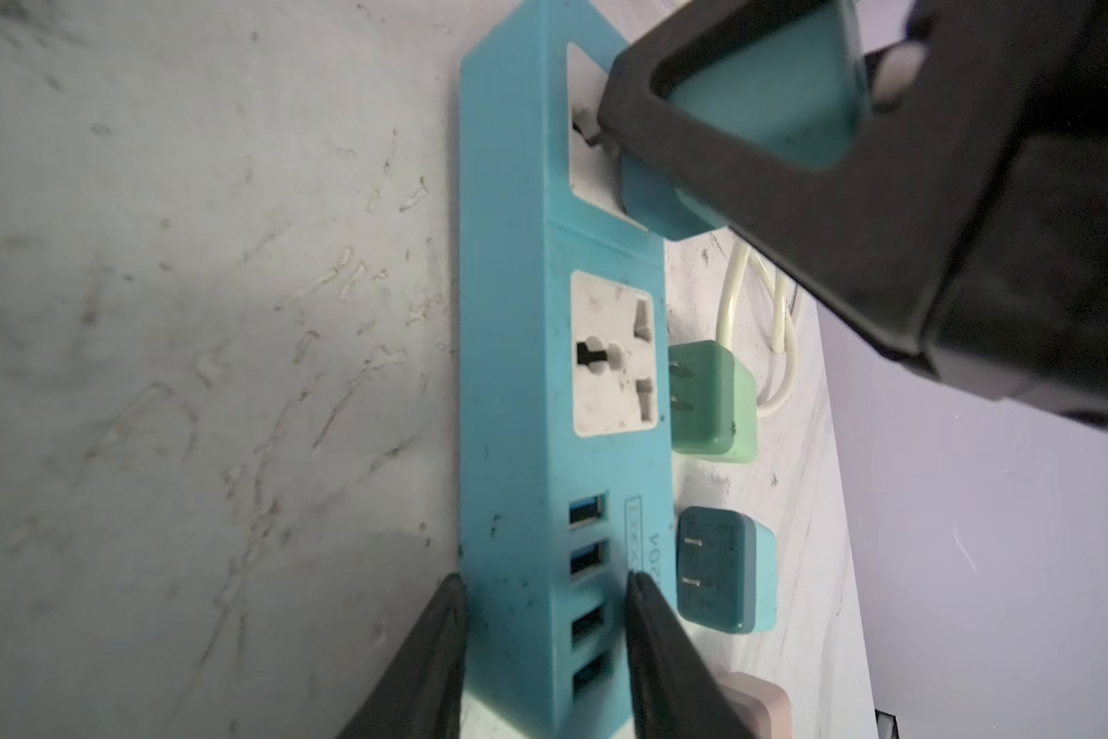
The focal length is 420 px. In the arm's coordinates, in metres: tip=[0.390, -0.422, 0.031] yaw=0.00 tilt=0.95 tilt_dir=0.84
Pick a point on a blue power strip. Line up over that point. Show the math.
Blue power strip: pixel (564, 491)
Where the gripper would land: (545, 603)
Error right in the image ~ -0.007 m (measured in the arm's xy plane; from this camera angle, the point appears right of the landing spot)
Error up in the image ~ 0.024 m
Image right, in the arm's axes = (cos(yaw), sin(yaw)) = (cos(0.00), sin(0.00)) = (1.000, 0.000)
Image up, in the arm's axes = (-sin(yaw), cos(yaw)) = (0.000, 1.000)
Move = error right * image right + error up * image up = -0.007 * (1.000, 0.000) + 0.024 * (0.000, 1.000) = (-0.007, 0.024) m
New position = tip + move = (0.390, -0.422) + (-0.007, 0.024) = (0.383, -0.398) m
Length of the move = sqrt((-0.007)**2 + 0.024**2) = 0.025 m
Lined up before the move (within 0.02 m)? 0.025 >= 0.02, so no
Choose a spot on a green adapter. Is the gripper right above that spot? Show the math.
Green adapter: pixel (712, 383)
Where the gripper would land: (545, 603)
Error right in the image ~ 0.087 m
Error up in the image ~ 0.055 m
Image right, in the arm's axes = (cos(yaw), sin(yaw)) = (cos(0.00), sin(0.00)) = (1.000, 0.000)
Image up, in the arm's axes = (-sin(yaw), cos(yaw)) = (0.000, 1.000)
Move = error right * image right + error up * image up = 0.087 * (1.000, 0.000) + 0.055 * (0.000, 1.000) = (0.087, 0.055) m
New position = tip + move = (0.390, -0.422) + (0.087, 0.055) = (0.477, -0.367) m
Length of the move = sqrt(0.087**2 + 0.055**2) = 0.103 m
Lined up (within 0.02 m)? 0.103 >= 0.02, so no
